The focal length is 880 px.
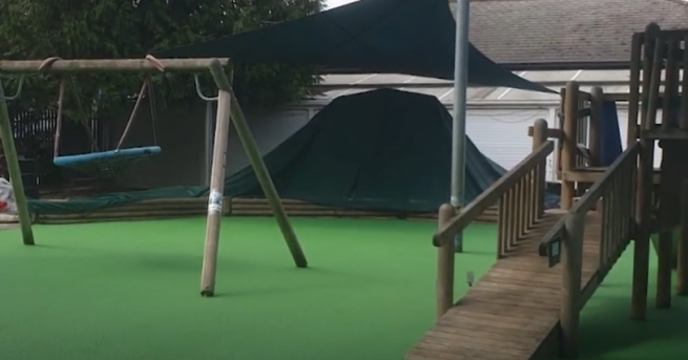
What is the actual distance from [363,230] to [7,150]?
4.43 meters

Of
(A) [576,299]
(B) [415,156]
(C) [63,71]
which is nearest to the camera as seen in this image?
(A) [576,299]

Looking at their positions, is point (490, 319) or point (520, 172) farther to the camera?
point (520, 172)

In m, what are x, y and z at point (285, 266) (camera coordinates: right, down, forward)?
(-0.52, 0.76, 7.83)

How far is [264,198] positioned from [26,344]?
751 cm

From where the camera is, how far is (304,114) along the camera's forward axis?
51.9 ft

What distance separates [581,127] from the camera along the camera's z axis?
755cm

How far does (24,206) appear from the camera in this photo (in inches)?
342

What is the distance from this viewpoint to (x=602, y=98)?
23.5 ft

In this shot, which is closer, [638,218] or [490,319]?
[490,319]

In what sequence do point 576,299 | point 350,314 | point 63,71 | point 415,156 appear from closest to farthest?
point 576,299 → point 350,314 → point 63,71 → point 415,156

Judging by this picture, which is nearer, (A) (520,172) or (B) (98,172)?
(A) (520,172)

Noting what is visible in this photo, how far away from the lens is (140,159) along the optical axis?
8.41 metres

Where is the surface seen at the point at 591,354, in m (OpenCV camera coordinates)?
(1.37, 0.97, 5.06)

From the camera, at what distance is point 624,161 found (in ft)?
19.2

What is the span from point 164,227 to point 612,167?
6457mm

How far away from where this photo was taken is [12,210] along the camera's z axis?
12.0m

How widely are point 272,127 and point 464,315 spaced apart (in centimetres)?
1113

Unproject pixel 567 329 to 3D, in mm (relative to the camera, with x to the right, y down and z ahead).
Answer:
(1203, 803, 4895)

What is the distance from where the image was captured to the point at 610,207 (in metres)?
5.58

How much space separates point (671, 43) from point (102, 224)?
7.39 meters

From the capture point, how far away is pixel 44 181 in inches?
620

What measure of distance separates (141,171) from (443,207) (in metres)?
12.0
